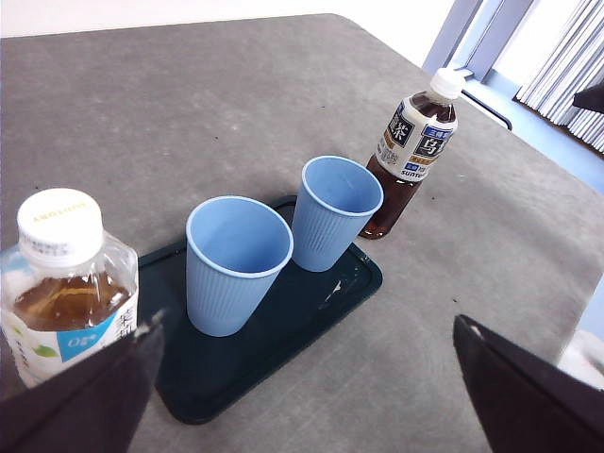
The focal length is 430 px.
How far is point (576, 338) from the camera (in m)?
0.540
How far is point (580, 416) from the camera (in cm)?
7.2
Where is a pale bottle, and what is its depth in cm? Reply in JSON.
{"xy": [61, 284], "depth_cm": 18.6}
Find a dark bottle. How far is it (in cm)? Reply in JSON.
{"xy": [412, 142], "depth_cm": 44.2}
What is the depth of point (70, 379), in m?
0.088
